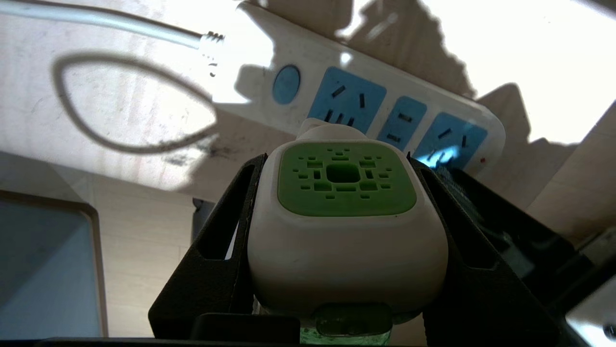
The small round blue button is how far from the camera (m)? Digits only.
0.160
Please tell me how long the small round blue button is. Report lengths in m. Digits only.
0.020
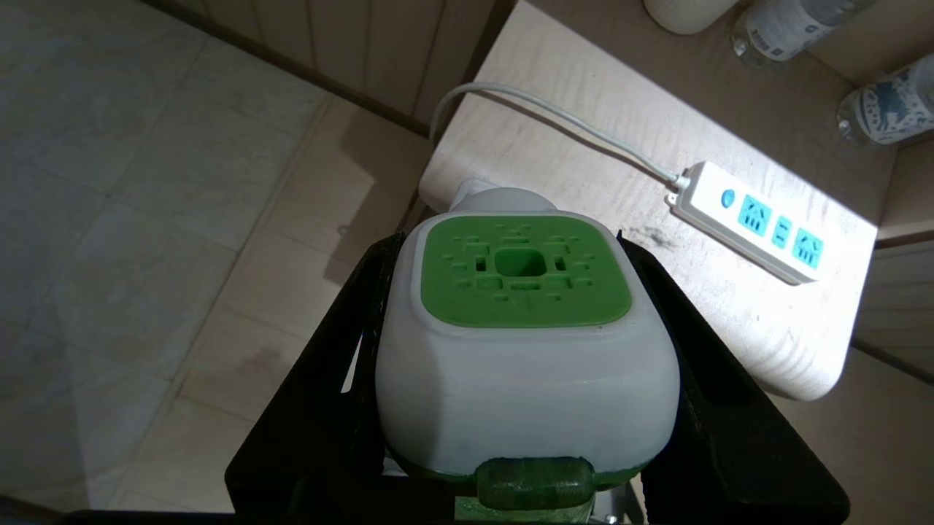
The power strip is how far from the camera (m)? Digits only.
0.439
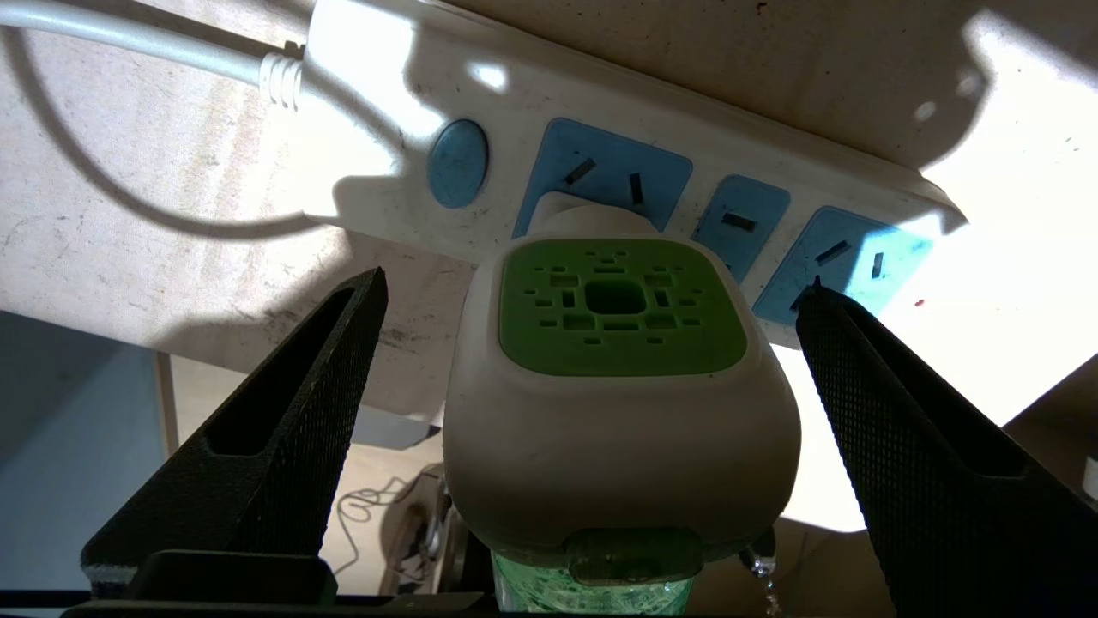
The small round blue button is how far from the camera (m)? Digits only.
0.126
